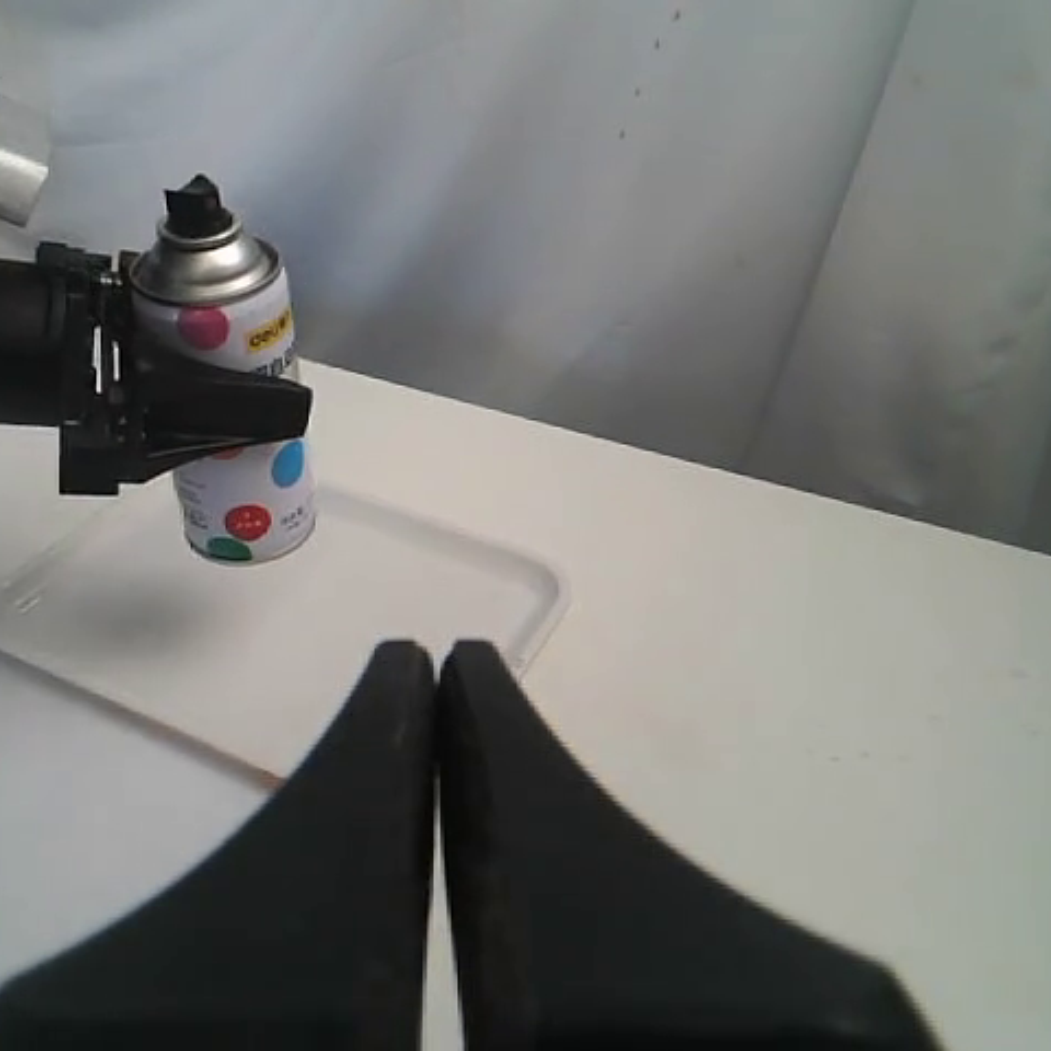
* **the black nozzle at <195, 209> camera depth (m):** 0.37
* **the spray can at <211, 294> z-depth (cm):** 37
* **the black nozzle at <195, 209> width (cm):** 2
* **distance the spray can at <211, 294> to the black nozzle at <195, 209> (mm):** 29
